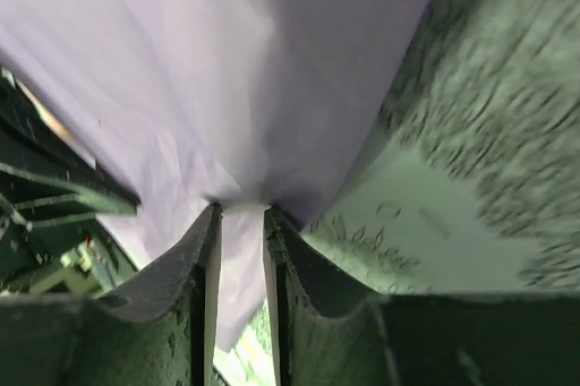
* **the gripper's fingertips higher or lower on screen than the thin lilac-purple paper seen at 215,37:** lower
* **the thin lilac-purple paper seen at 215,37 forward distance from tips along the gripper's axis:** 19 millimeters
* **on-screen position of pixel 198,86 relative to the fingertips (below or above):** above
